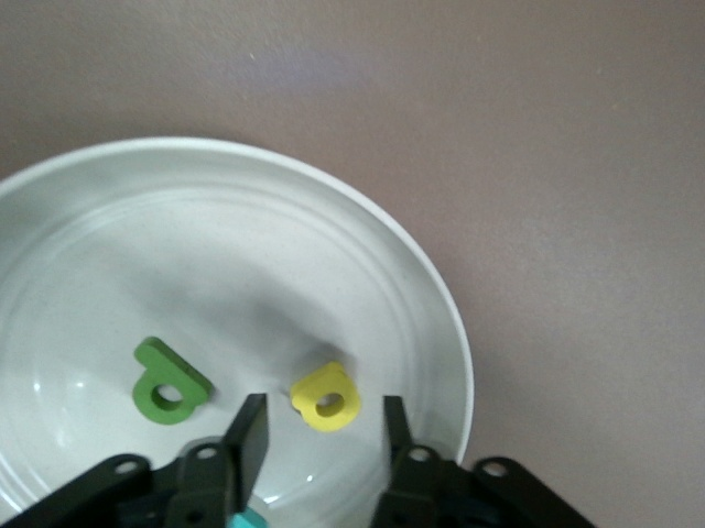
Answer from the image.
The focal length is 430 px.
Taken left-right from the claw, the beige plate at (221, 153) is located 3 centimetres to the left.
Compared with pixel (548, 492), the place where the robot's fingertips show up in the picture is higher.
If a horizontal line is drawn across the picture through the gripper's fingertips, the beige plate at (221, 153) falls above it.
